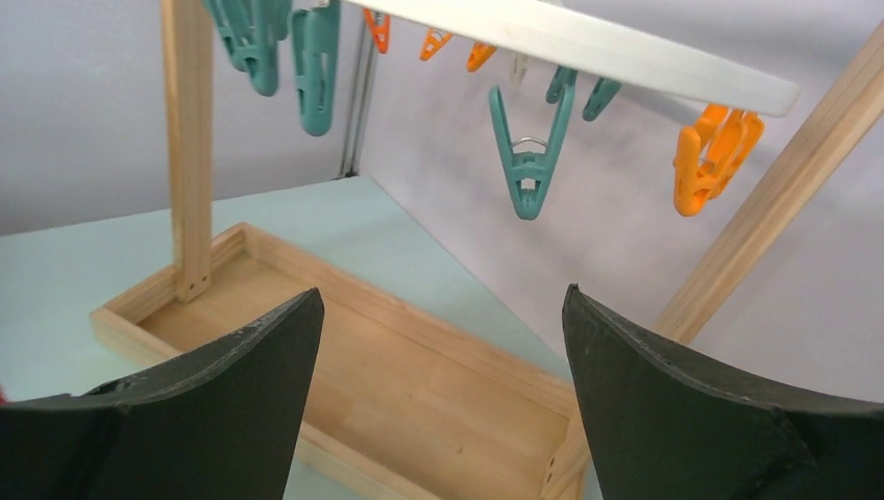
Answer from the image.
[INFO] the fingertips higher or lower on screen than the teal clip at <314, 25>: Lower.
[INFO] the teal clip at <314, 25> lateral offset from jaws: 6 centimeters to the left.
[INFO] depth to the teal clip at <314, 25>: 20 centimeters.
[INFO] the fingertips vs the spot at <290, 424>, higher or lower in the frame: Higher.
